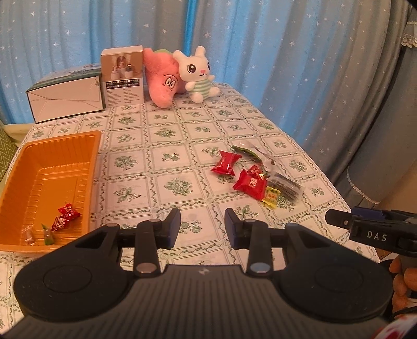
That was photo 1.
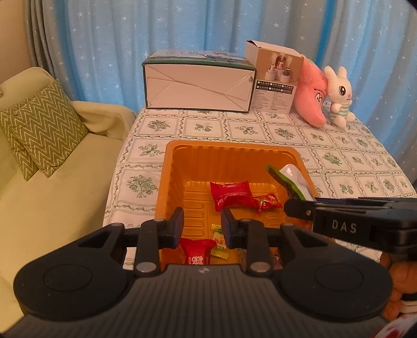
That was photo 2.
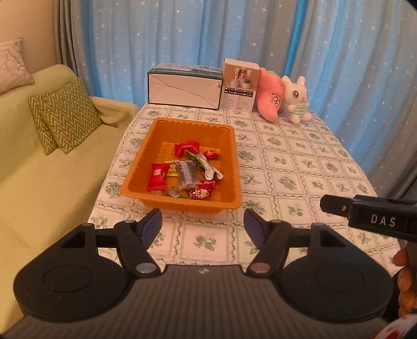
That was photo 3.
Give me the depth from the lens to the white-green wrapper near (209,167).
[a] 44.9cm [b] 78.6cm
a
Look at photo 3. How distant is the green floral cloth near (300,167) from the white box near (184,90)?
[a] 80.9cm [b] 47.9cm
b
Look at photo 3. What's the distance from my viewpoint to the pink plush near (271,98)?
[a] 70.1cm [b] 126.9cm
a
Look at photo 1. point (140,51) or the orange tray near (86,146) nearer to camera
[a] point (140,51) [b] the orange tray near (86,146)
b
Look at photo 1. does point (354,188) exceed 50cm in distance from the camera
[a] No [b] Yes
b
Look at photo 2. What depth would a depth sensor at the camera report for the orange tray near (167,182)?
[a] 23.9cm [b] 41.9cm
a
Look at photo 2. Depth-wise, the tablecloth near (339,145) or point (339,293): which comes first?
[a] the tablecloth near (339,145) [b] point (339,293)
b
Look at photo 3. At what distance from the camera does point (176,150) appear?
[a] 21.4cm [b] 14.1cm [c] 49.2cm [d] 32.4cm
c
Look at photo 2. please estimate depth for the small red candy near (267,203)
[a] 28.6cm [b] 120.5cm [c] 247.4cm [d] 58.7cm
a
